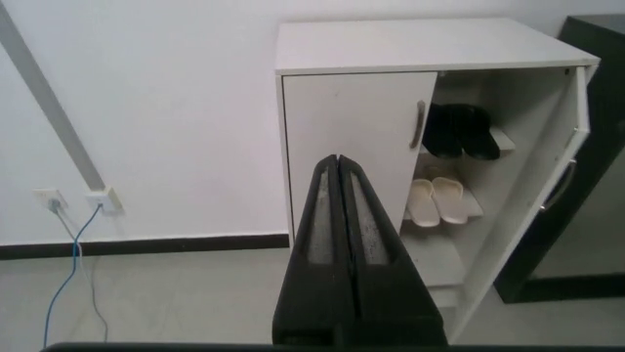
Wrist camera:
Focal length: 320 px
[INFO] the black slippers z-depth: 70 centimeters
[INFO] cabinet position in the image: (420, 44)
